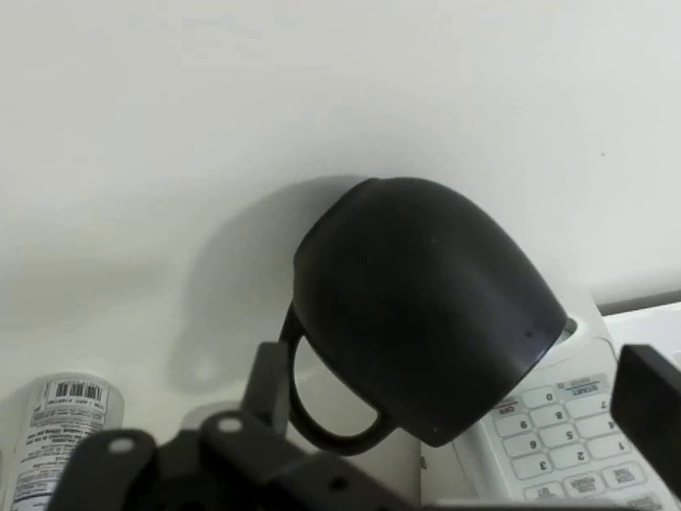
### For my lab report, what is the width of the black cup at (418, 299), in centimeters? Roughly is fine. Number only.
14

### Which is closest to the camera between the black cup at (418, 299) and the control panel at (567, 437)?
black cup

